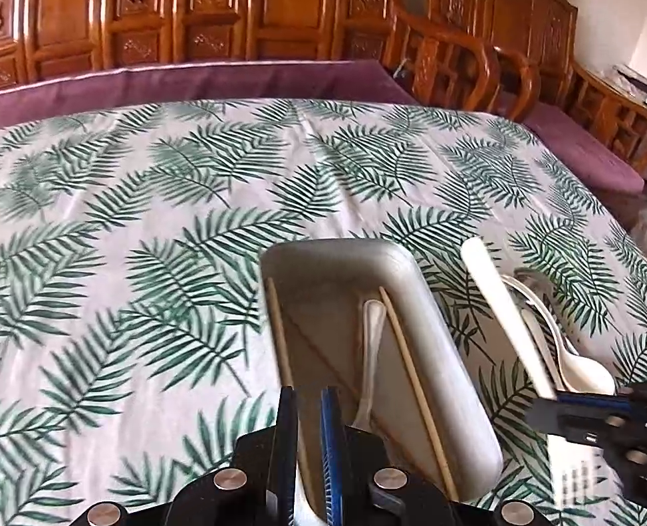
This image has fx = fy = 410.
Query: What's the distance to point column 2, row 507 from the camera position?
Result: About 6.7 inches
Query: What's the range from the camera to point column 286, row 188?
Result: About 17.9 inches
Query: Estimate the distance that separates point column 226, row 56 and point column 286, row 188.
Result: About 35.4 inches
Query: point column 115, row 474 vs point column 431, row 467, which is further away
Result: Point column 431, row 467
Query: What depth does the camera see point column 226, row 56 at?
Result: About 43.9 inches
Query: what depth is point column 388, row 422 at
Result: About 10.7 inches
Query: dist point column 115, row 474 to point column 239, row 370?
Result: About 4.6 inches
